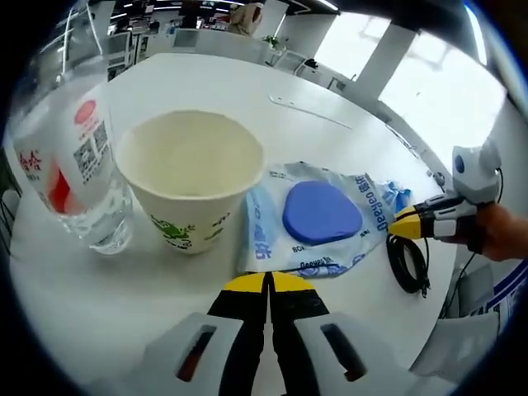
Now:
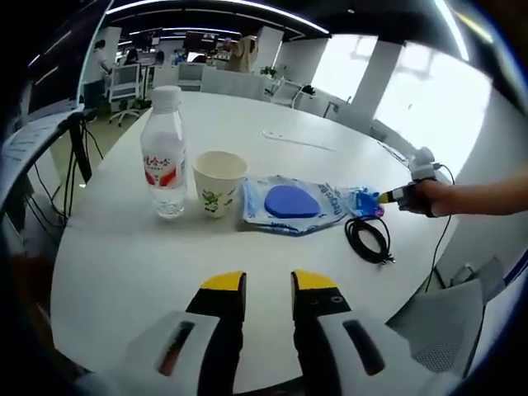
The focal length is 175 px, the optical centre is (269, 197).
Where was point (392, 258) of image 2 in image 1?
[429, 284]
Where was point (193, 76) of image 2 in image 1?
[189, 43]
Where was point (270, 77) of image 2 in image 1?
[271, 47]
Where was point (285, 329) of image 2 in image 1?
out of view
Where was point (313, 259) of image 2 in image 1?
[355, 311]
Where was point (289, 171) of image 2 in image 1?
[310, 153]
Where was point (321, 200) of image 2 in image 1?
[361, 206]
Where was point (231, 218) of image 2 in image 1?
[222, 252]
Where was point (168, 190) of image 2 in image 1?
[77, 222]
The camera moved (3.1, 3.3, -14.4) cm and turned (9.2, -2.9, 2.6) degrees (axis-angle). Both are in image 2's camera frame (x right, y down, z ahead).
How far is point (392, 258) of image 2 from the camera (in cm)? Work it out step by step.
In image 1: (429, 284)
Lens distortion: too large to triangulate
Depth: about 27.5 cm
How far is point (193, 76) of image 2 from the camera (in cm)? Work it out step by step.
In image 1: (189, 43)
Lens distortion: too large to triangulate
Depth: about 191.8 cm
